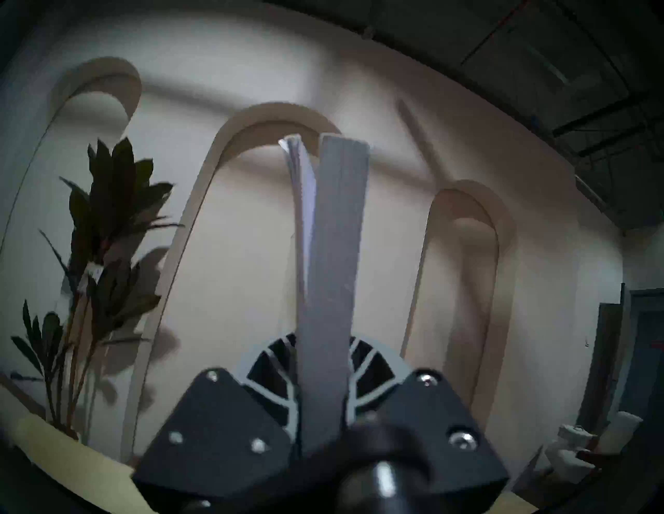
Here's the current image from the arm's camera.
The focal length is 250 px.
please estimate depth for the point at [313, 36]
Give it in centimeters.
148.6 cm
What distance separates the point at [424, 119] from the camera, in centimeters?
159.5 cm
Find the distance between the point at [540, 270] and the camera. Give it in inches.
66.4 in
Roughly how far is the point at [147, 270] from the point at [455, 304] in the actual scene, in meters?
1.850 m
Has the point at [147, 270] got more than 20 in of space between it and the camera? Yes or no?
Yes
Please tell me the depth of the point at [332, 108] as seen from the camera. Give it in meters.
1.442 m
